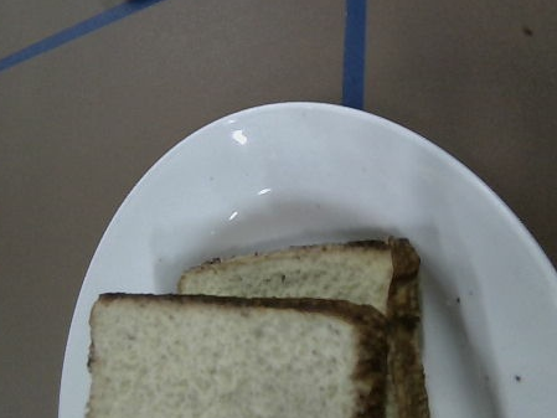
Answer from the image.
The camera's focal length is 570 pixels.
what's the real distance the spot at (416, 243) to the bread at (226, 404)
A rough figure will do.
about 79 mm
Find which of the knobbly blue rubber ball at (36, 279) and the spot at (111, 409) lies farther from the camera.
not in frame
